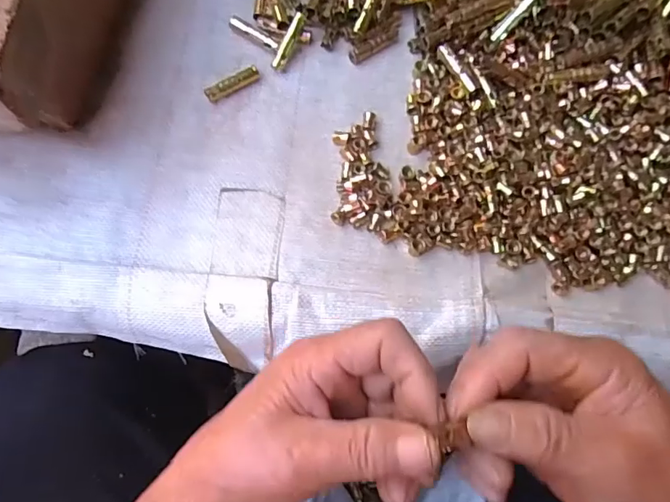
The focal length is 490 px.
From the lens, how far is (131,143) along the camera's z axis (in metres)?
0.323

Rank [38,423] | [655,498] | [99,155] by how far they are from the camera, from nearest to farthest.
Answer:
[655,498] < [38,423] < [99,155]

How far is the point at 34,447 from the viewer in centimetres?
26.7

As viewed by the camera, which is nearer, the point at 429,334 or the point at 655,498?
the point at 655,498

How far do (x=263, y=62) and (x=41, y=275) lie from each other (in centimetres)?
20.5

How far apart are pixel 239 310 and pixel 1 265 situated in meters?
0.148

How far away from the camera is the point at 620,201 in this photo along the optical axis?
0.333 m

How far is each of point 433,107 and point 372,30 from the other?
7.2 centimetres

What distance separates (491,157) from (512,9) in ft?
0.352

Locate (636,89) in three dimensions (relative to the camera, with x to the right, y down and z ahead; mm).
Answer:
(199, -106, 349)

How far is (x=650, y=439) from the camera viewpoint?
0.616ft

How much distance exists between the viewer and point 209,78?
347 mm

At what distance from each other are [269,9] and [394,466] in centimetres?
31.1

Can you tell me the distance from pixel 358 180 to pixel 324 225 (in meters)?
0.036

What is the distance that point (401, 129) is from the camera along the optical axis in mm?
349

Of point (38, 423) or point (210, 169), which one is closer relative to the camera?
point (38, 423)

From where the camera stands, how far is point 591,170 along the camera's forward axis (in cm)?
33.2

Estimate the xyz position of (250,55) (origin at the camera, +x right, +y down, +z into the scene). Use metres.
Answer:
(-0.061, -0.137, 0.355)

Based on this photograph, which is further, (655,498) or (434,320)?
(434,320)

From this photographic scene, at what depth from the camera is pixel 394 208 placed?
0.321 metres

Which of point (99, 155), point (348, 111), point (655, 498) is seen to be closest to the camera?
point (655, 498)

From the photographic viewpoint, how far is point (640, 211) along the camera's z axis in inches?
13.24

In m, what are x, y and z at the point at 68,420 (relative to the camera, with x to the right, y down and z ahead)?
(-0.160, 0.102, 0.278)
